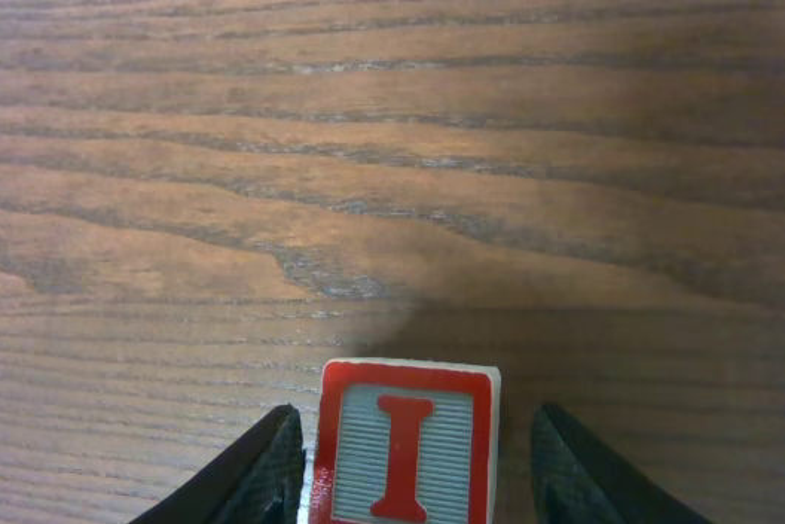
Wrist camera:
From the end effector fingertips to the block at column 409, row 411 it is 0.7 in.
